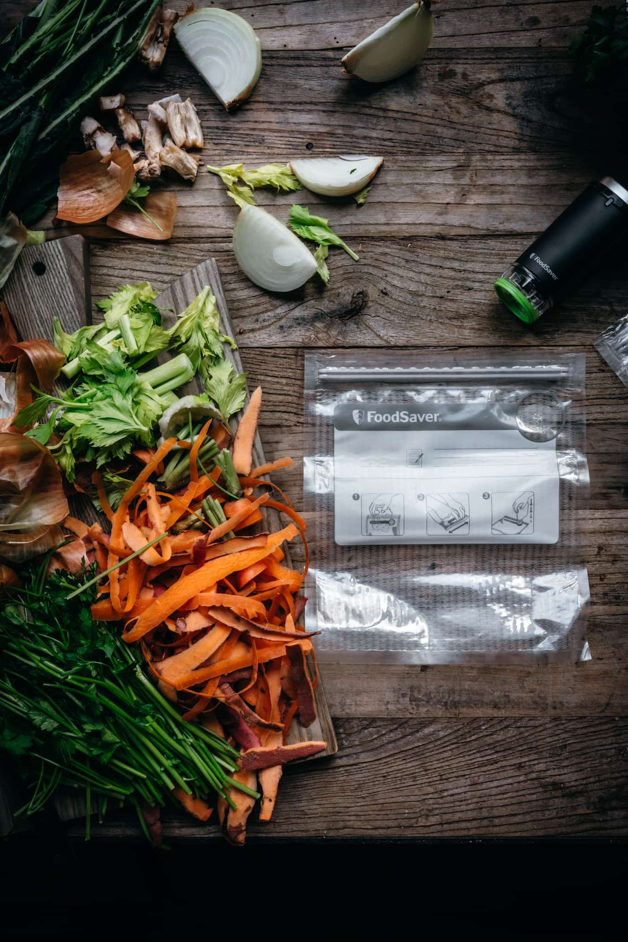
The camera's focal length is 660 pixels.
### Given 66 centimeters, is the orange carrot peel pile seen at (216, 612) nearer the camera than that?
yes

### Work out how far the sweet potato peel seen at (257, 628) is from the camera's viewpoint. Reply in plain English.
Around 45.1 centimeters.

### Let me check the distance from the onion wedge seen at (221, 52) to the sweet potato peel seen at (257, 628). Reply in plain English.
About 42.3 centimeters.

### Give the 3D distance separating point (502, 65) and the orange carrot peel pile seen at (216, 612). Reply in plain English.
46.1 centimeters

### distance from the foodsaver vacuum seal bag seen at (446, 506) to point (535, 561)? Reply in plain English.
Approximately 8.3 centimeters.

### Taking depth into account, what's the distance between point (61, 701) and point (348, 510)? Reply in plain English.
My estimate is 24.1 centimeters.

### Depth to the onion wedge seen at (221, 52), please. Reply in plain English.
The camera is 48.8 centimeters from the onion wedge seen at (221, 52).

### What's the range from the camera to point (61, 701)? Reply in plain English.
Looks like 44.6 centimeters.

